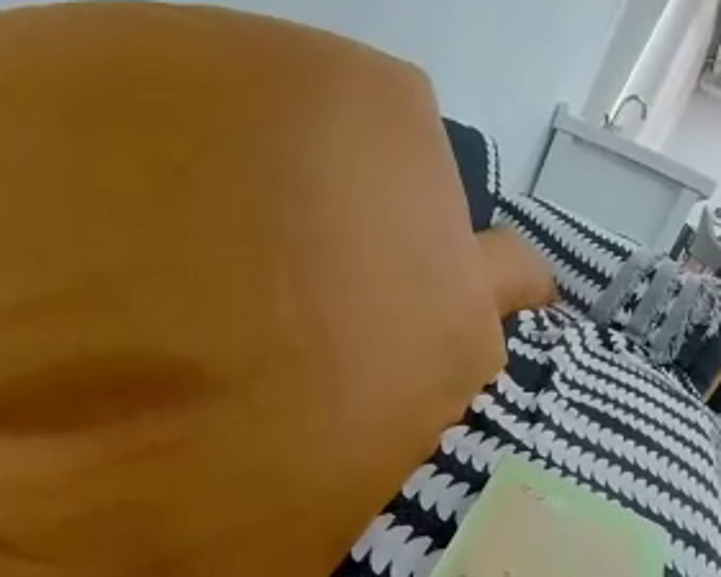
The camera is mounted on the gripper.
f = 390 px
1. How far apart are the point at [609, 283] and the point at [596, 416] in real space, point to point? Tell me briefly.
~13.1 inches
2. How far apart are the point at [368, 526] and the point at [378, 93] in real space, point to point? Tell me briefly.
Estimated: 13.8 inches.
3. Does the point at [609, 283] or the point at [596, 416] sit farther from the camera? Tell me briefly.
My answer is the point at [609, 283].
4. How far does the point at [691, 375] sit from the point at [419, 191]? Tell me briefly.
The distance is about 23.9 inches.
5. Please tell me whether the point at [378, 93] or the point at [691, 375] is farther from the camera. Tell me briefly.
The point at [691, 375] is farther.
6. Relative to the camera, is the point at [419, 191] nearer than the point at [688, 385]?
Yes
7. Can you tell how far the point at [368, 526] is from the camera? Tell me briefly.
Roughly 9.8 inches.
